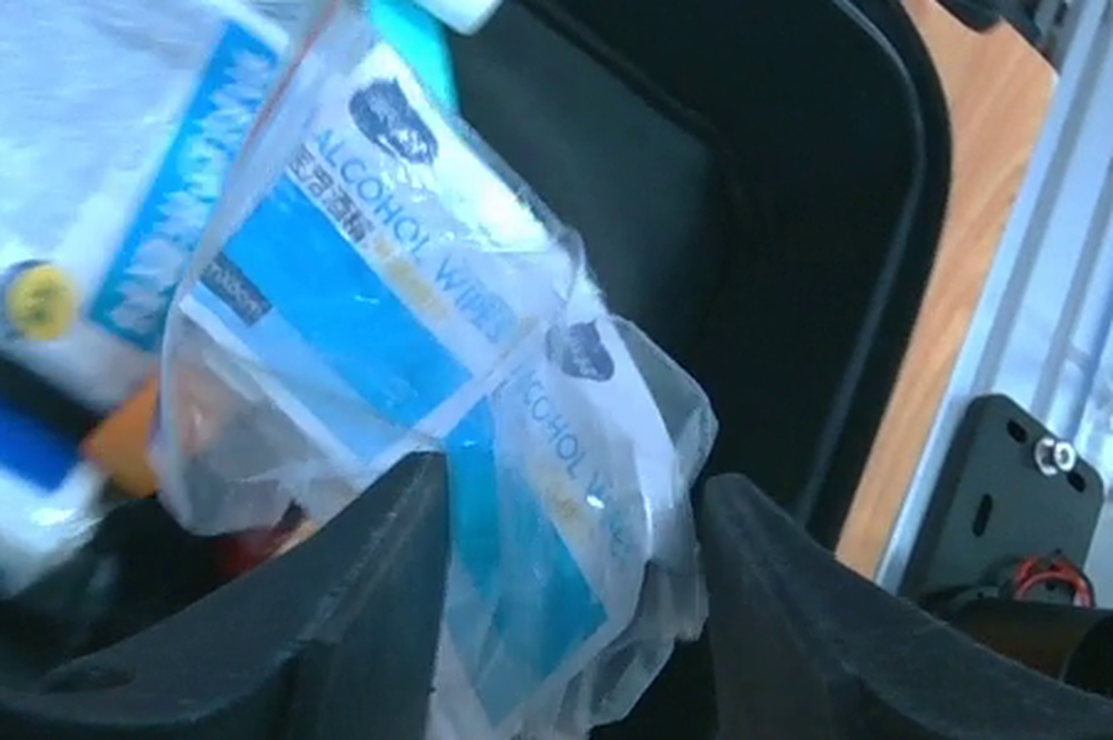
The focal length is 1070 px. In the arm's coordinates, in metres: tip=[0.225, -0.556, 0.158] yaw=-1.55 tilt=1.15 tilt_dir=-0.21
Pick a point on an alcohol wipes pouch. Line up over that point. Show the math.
Alcohol wipes pouch: at (393, 326)
Going straight down, the gripper lands at: (571, 483)
Gap right in the image ≈ -0.024 m
Gap up in the image ≈ 0.021 m
Image right, in the arm's axes = (cos(yaw), sin(yaw)) = (cos(-1.55), sin(-1.55)) = (0.021, -1.000)
Image up, in the arm's axes = (-sin(yaw), cos(yaw)) = (1.000, 0.021)
Move = gap right * image right + gap up * image up = -0.024 * (0.021, -1.000) + 0.021 * (1.000, 0.021) = (0.020, 0.024) m
New position = tip + move = (0.225, -0.556) + (0.020, 0.024) = (0.245, -0.532) m
Distance to move = sqrt(0.020^2 + 0.024^2) = 0.031 m
Lined up already (within 0.02 m)? 0.031 >= 0.02, so no
